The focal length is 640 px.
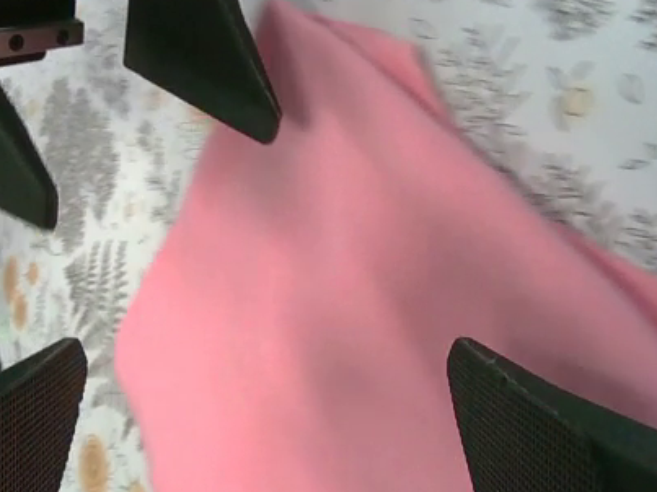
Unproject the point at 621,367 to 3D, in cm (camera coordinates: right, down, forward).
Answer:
(7.0, 2.9, 15.7)

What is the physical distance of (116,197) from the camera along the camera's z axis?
14.94 inches

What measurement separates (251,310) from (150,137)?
154 millimetres

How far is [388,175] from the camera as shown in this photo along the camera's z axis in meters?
0.208

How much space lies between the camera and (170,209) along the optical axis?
33.3cm

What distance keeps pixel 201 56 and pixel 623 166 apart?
0.138 m

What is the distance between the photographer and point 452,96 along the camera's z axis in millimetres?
212

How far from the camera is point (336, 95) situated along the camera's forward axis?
225 mm

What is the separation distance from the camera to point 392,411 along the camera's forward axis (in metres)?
0.199

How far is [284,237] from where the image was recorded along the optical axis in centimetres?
24.1

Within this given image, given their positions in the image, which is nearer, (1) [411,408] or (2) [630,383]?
(2) [630,383]

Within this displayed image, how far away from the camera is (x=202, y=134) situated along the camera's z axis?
317 mm

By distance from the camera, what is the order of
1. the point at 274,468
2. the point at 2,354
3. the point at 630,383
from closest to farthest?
the point at 630,383
the point at 274,468
the point at 2,354

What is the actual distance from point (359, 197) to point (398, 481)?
9.1cm

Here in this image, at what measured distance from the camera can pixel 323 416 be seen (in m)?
0.217

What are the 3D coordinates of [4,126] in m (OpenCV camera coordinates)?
(-0.075, -0.028, 0.142)

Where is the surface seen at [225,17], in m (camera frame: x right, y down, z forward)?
(-0.034, -0.076, 0.212)

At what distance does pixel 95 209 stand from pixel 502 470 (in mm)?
344

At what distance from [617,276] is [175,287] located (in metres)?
0.183

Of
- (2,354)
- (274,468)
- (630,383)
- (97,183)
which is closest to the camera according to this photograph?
(630,383)

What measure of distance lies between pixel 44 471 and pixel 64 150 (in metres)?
0.375

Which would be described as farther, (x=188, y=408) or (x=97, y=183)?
(x=97, y=183)

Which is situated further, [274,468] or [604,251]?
[274,468]
